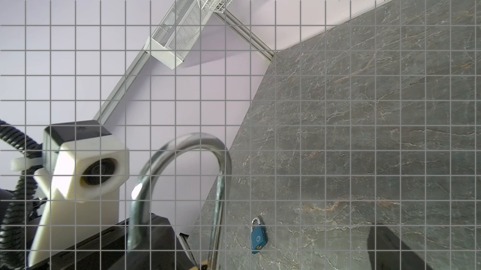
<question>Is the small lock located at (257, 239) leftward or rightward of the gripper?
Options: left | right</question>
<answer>left</answer>
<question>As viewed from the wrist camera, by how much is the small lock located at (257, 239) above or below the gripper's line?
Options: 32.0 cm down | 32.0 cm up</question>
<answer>32.0 cm down</answer>
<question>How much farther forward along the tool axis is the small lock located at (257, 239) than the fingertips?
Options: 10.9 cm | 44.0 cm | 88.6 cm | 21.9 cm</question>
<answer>21.9 cm</answer>
